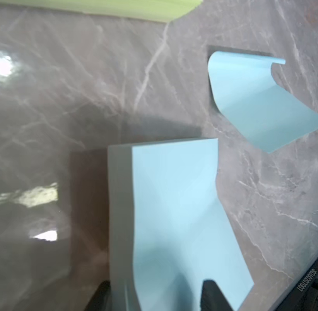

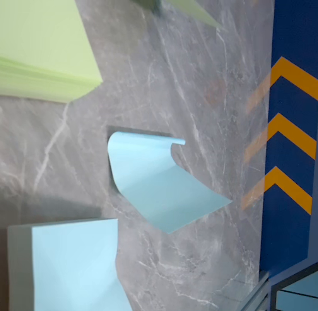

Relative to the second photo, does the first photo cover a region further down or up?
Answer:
Down.
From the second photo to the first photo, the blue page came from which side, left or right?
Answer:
Left.
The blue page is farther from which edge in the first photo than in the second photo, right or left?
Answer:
Left.
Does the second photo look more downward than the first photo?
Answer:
No.
